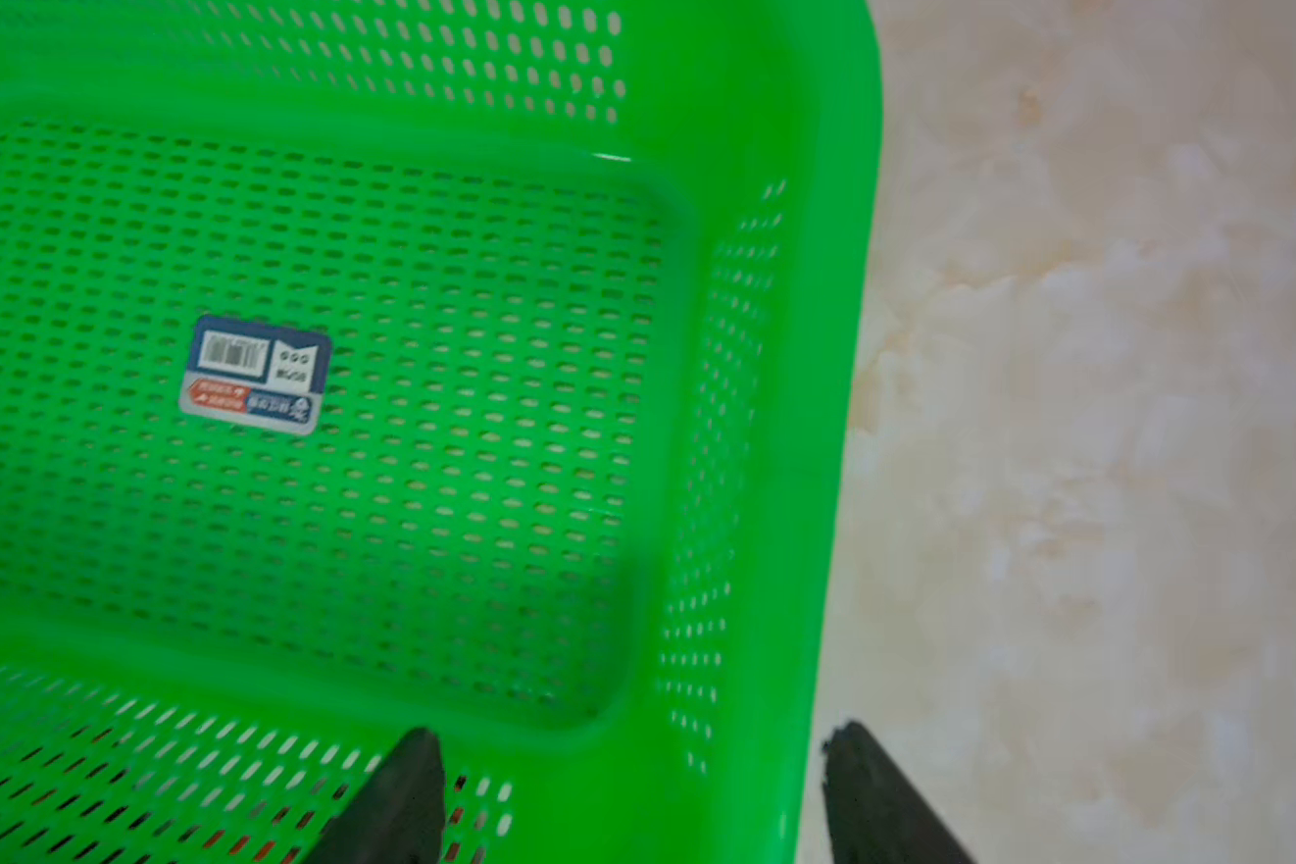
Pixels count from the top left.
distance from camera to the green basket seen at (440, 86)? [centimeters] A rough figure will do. 23 centimeters
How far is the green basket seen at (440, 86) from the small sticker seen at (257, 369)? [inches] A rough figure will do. 5 inches
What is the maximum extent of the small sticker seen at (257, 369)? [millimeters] 53 millimeters
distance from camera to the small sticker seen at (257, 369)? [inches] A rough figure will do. 10 inches
